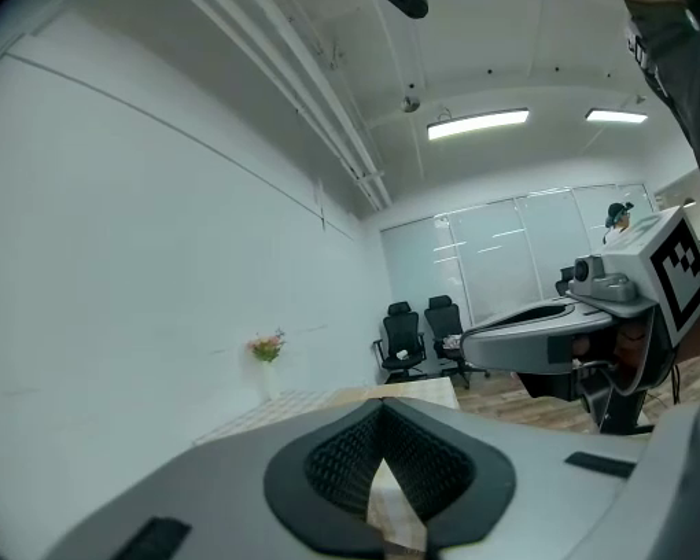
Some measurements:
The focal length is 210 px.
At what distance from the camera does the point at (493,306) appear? 2.47m.
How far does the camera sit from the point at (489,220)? 2.57m.
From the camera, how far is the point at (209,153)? 1.00m.
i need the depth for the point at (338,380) 1.65m.
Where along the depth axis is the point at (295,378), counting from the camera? 1.22m.
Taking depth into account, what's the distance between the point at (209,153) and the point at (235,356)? 1.12m.
